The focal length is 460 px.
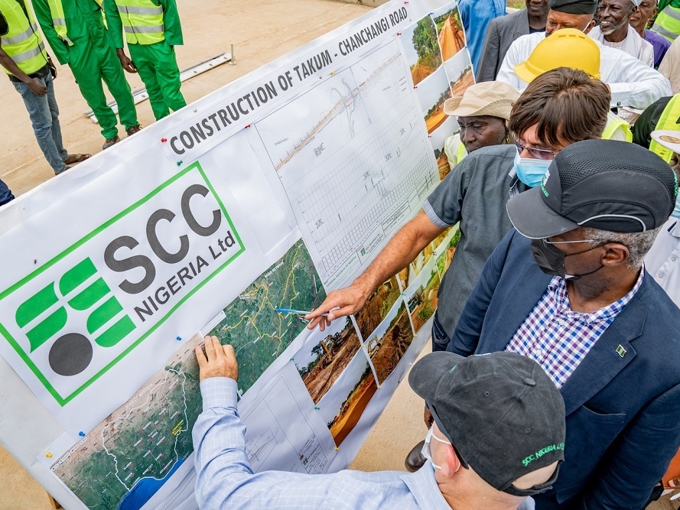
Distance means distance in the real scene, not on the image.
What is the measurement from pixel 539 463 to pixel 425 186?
145 cm

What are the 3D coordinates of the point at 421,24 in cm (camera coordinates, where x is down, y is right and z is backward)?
(-107, 38, -216)

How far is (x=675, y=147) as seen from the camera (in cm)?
170

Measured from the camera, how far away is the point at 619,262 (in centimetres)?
121

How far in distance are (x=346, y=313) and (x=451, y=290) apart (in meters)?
0.60

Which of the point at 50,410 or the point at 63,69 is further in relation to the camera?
the point at 63,69

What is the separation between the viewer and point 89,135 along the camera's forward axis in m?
5.09

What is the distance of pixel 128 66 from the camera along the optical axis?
16.3 ft

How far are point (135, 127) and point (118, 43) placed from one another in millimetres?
821

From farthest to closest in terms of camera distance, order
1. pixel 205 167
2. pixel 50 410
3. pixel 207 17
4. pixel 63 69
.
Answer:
pixel 207 17, pixel 63 69, pixel 205 167, pixel 50 410

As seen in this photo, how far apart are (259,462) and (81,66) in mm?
4495

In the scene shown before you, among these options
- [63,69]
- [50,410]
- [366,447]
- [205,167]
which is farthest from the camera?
[63,69]

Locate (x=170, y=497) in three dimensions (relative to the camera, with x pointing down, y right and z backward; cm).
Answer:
(65, -45, -123)

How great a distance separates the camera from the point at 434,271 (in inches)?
92.4

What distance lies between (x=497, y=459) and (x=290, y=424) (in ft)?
2.59

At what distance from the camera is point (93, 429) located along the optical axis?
1.05m

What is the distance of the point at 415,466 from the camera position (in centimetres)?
238

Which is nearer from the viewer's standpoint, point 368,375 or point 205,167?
point 205,167

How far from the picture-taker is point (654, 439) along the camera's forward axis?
1.29m

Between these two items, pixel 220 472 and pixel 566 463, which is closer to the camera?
pixel 220 472

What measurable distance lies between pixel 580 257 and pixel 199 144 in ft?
3.49

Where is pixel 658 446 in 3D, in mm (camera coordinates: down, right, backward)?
(536, 891, -1296)

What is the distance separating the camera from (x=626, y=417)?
130 cm
